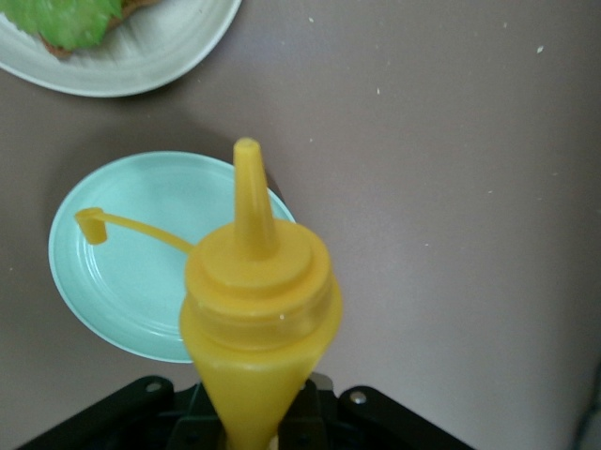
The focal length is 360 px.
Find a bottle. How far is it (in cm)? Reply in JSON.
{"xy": [258, 290], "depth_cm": 8.6}
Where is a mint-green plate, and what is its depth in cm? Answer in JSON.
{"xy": [122, 280], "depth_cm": 31.2}
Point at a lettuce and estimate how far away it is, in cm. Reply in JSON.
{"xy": [65, 20], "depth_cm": 20.9}
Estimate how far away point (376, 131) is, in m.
0.29
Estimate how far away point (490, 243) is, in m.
0.34
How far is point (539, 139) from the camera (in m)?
0.30
